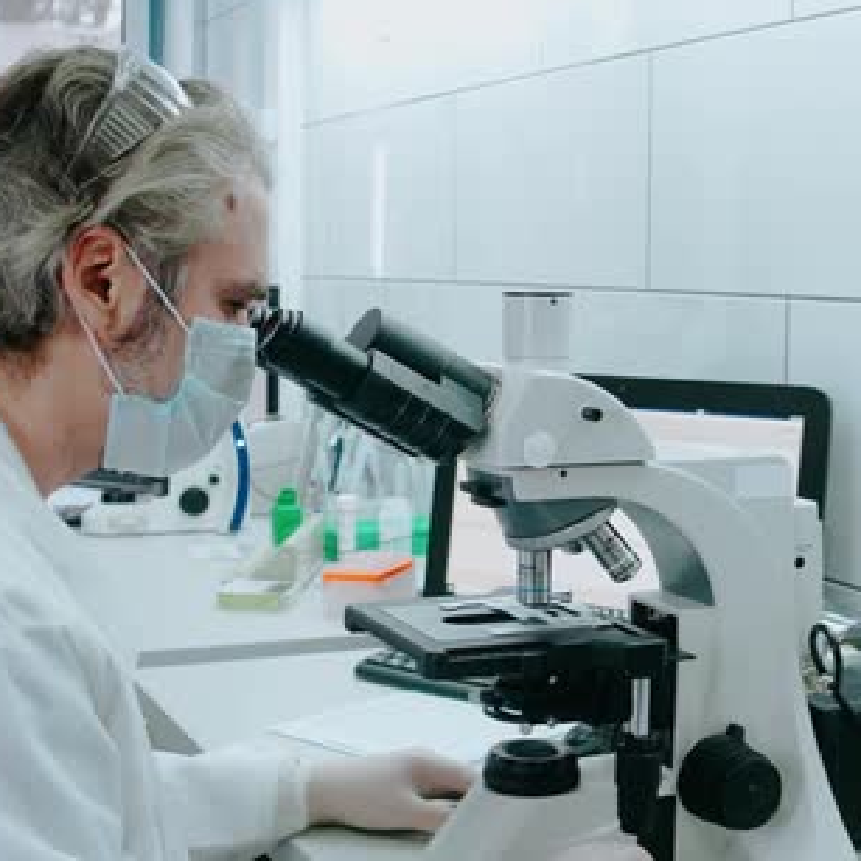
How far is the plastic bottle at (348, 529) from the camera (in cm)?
243.4
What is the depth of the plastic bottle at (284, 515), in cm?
246.9
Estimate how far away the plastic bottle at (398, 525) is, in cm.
249.8
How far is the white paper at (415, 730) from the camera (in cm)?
160.7
